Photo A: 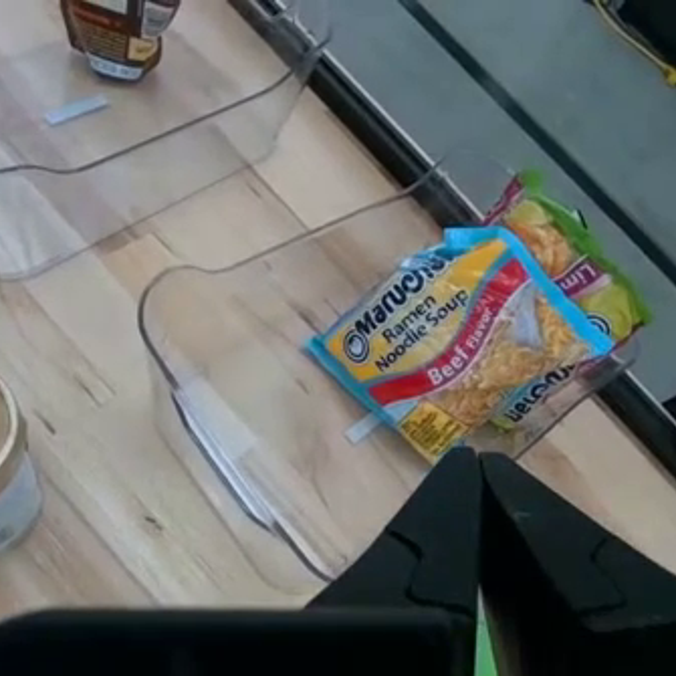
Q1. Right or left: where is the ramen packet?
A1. Right.

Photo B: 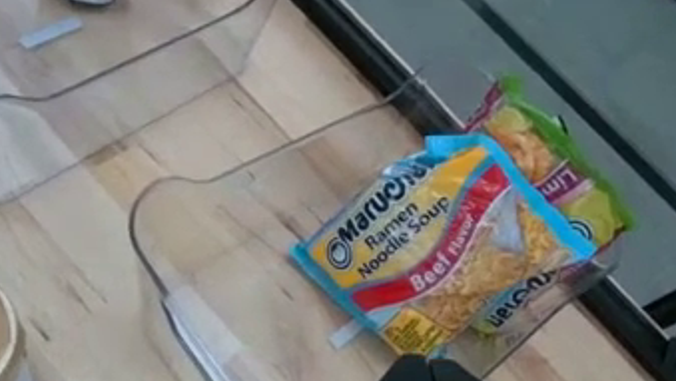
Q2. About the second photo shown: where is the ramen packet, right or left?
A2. Right.

